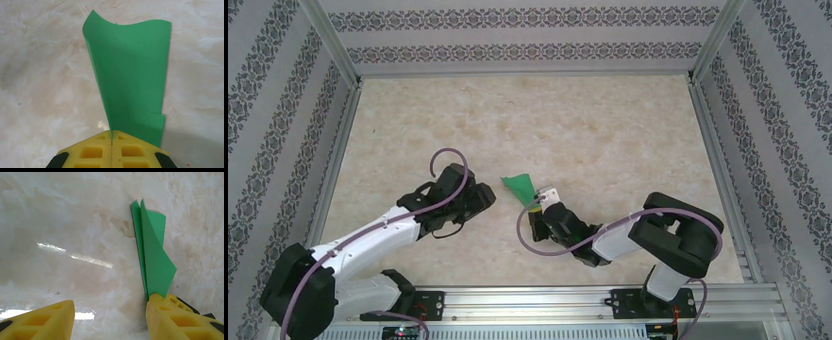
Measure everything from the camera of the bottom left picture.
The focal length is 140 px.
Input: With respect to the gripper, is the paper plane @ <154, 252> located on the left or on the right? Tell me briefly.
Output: Right, I think.
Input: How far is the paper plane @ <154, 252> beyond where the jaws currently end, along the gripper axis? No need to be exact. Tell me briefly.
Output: 4 inches.
